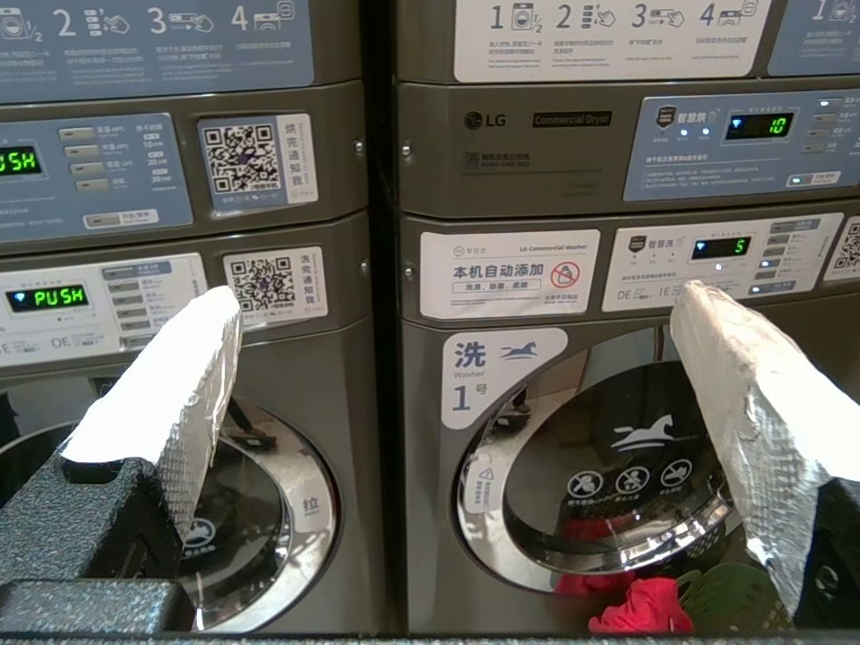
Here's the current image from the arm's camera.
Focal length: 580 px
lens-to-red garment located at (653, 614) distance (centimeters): 91.8
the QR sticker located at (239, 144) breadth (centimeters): 6.3
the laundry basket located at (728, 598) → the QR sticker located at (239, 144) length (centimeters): 108.0
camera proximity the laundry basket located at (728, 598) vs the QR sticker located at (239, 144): QR sticker
